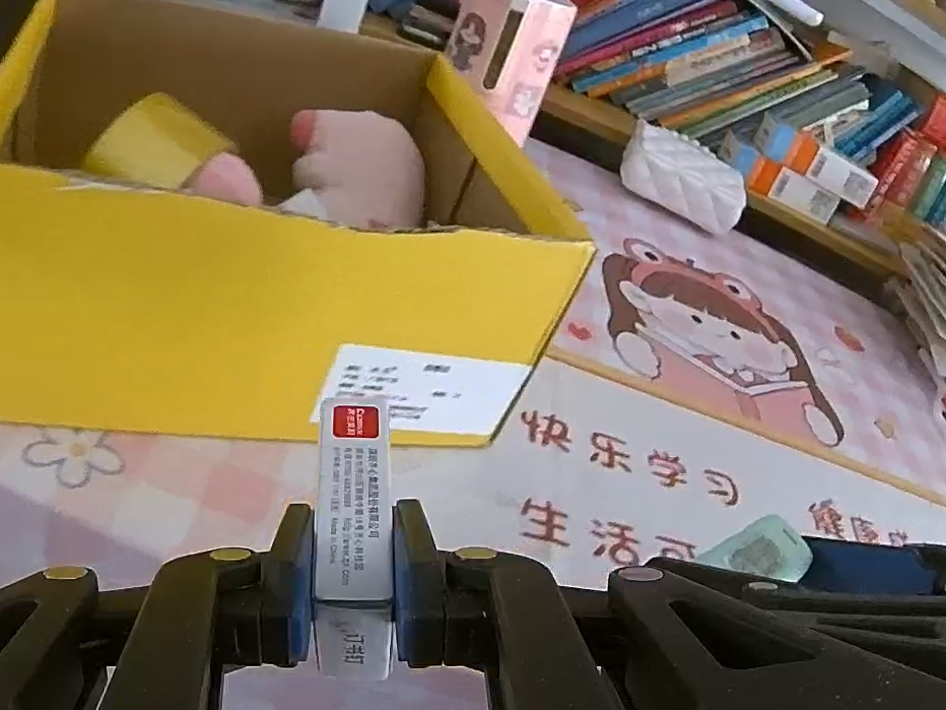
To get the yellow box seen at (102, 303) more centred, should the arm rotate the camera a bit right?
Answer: No
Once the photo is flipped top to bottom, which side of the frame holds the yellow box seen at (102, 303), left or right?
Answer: Left
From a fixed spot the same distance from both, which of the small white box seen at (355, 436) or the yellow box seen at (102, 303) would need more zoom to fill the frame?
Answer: The small white box
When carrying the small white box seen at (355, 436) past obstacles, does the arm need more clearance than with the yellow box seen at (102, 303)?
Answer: No
